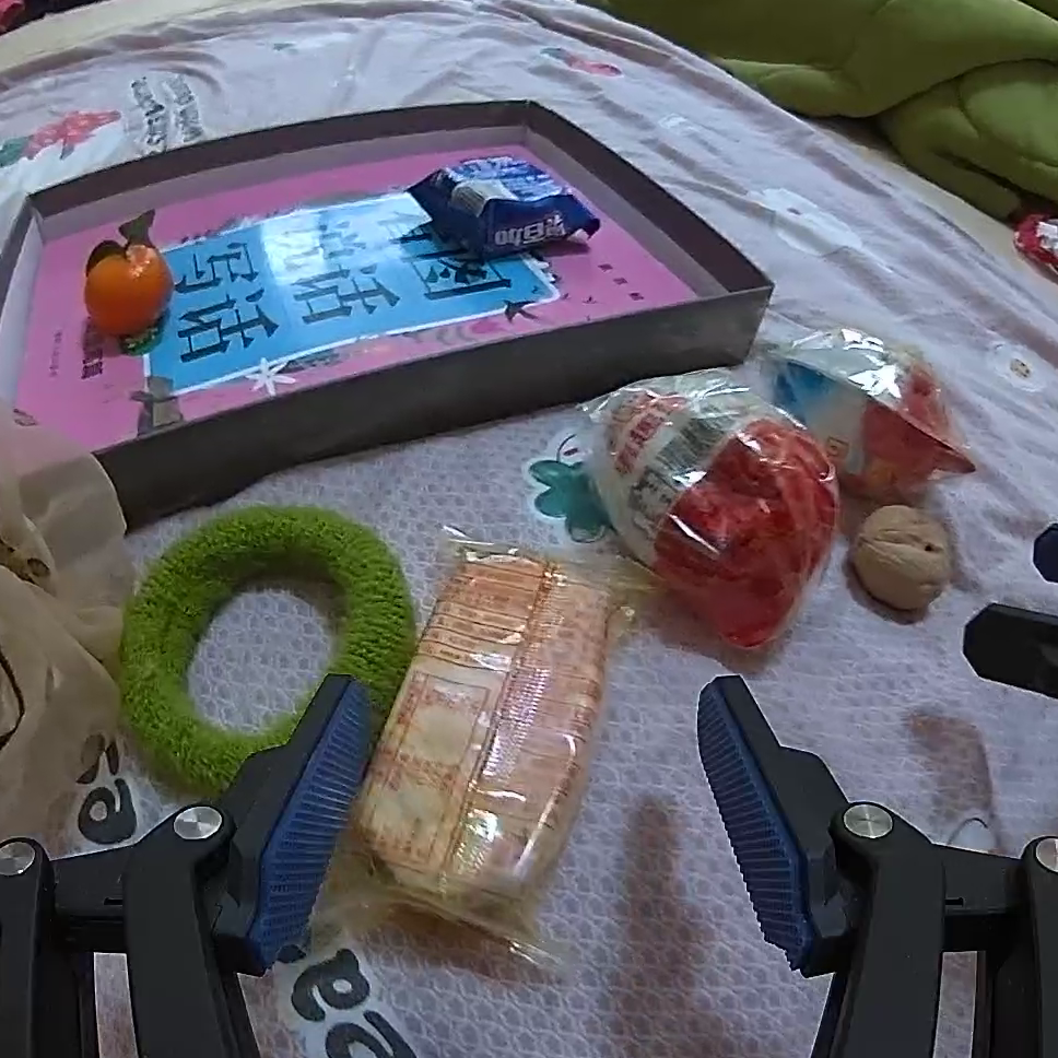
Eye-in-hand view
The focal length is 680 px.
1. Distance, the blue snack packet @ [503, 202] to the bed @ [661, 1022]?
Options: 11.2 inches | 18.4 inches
11.2 inches
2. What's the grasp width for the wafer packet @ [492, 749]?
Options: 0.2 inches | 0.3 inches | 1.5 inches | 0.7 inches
1.5 inches
